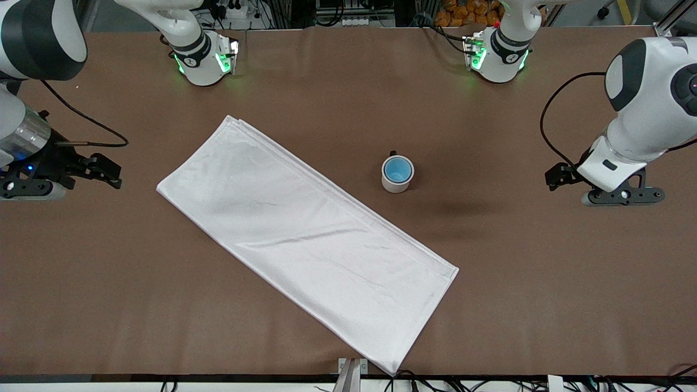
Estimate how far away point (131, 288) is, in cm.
104.1
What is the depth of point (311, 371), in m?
0.948
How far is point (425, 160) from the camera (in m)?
1.155
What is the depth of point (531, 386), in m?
0.937
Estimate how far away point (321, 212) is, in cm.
110.1
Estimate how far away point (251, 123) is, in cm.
121.3
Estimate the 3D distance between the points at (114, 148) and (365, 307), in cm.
98.0
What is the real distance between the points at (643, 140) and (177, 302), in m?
1.113
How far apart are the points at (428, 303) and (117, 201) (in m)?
1.003
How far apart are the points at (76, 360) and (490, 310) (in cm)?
114.1
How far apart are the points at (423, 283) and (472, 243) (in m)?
0.195
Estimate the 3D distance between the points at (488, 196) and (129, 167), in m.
1.154
